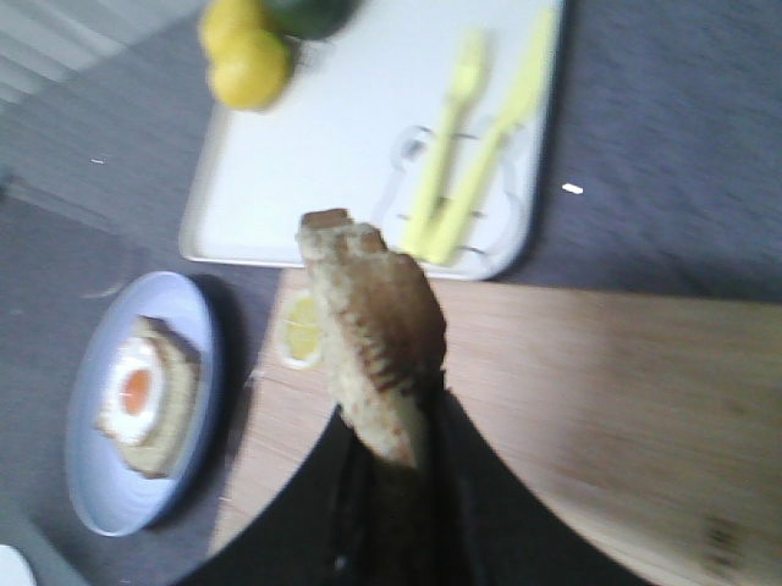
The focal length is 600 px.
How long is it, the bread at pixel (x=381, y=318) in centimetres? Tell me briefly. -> I'd guess 4.5 centimeters.
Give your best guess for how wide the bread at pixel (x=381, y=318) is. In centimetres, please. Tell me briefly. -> The bread at pixel (x=381, y=318): about 2.2 centimeters.
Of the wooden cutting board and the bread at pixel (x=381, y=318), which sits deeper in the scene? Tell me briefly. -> The wooden cutting board is more distant.
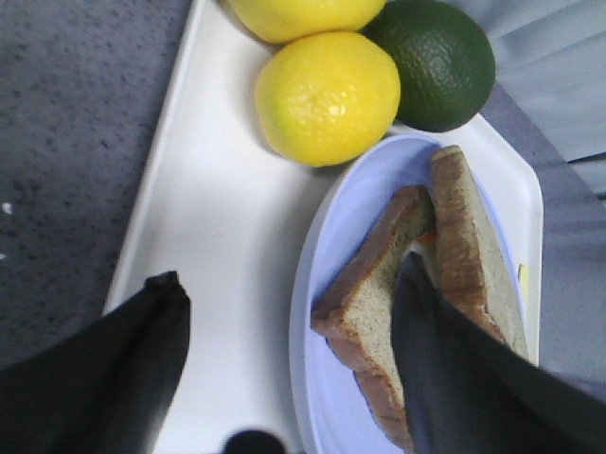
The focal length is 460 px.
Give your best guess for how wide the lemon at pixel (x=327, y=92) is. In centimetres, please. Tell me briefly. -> The lemon at pixel (x=327, y=92): about 6.8 centimeters.
